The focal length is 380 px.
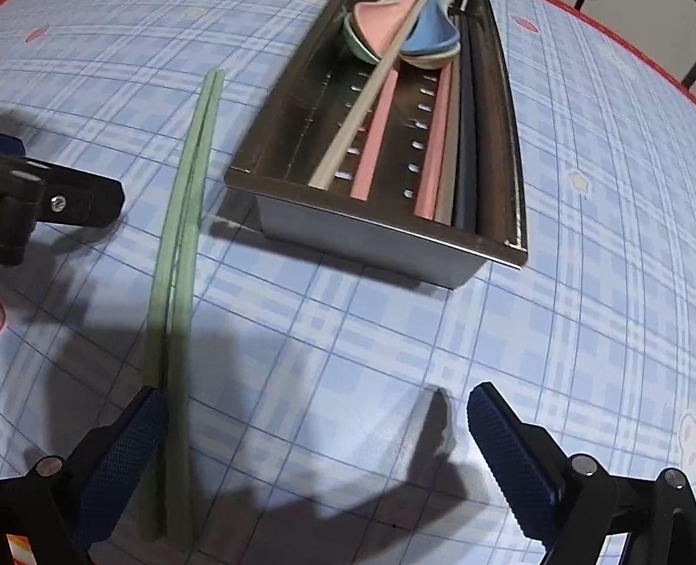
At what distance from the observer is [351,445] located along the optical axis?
0.119 m

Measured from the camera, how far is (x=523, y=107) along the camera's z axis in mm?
205

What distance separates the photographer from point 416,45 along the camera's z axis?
0.177 meters

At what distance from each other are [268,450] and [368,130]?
0.144 meters

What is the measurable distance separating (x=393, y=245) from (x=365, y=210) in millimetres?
21

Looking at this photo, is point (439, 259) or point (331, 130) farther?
point (331, 130)

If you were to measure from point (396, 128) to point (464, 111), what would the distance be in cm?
4.2

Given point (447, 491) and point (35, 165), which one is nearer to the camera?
point (35, 165)

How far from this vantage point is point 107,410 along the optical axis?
0.110m

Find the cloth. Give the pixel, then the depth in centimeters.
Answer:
(594, 302), 15.4 centimeters

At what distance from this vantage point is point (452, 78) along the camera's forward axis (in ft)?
0.635

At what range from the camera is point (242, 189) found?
10.6 centimetres

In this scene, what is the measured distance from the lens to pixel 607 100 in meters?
0.238

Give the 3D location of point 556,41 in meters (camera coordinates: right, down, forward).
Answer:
(0.208, -0.229, 0.268)

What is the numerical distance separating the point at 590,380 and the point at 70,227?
0.241 meters

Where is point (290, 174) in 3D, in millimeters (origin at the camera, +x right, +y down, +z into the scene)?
(-25, -47, 157)

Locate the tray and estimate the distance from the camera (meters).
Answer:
[379,240], 0.123 meters

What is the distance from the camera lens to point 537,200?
0.567 ft

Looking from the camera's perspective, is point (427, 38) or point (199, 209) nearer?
point (199, 209)
